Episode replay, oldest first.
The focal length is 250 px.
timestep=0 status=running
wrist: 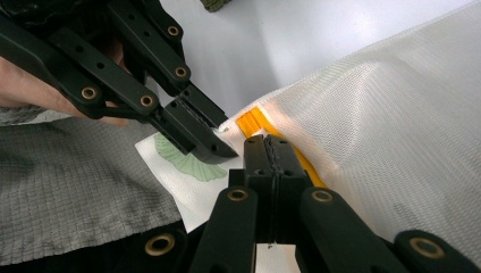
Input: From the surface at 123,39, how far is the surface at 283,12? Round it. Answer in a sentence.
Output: A string stretched from the surface at 123,39 to the surface at 283,12 would measure 12cm.
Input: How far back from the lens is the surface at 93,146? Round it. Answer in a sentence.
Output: Measured from the camera, the surface at 93,146 is 34cm away.
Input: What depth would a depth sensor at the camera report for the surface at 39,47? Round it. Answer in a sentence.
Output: Looking through the camera, the surface at 39,47 is about 9cm away.
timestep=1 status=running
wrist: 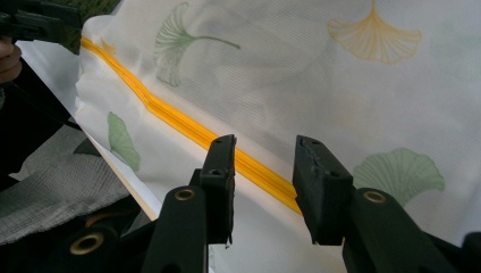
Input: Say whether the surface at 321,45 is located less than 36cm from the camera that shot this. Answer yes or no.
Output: Yes.
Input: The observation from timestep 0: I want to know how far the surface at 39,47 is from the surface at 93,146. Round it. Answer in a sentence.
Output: Measured point to point, the surface at 39,47 and the surface at 93,146 are 28cm apart.
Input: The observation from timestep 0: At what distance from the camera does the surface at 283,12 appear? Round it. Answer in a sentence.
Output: The surface at 283,12 appears at a camera distance of 18cm.
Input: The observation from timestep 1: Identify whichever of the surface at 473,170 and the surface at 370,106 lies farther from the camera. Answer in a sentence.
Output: Looking at the surface at 473,170 and the surface at 370,106, the one further back is the surface at 370,106.
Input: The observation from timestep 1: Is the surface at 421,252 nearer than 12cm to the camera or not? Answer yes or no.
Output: Yes.
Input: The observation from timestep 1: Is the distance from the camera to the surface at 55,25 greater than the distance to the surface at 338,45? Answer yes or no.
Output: Yes.
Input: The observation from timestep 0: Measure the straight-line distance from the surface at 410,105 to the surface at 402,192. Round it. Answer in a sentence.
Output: The straight-line distance between the surface at 410,105 and the surface at 402,192 is 5cm.
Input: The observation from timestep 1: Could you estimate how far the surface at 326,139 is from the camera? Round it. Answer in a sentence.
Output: Seen from the camera, the surface at 326,139 lies at a depth of 18cm.
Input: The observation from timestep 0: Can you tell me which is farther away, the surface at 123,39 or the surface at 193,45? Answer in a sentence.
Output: Of the surface at 123,39 and the surface at 193,45, the one sitting further away is the surface at 193,45.
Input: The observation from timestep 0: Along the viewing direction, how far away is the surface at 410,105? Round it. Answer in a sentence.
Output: From where the picture was taken, the surface at 410,105 is about 14cm away.
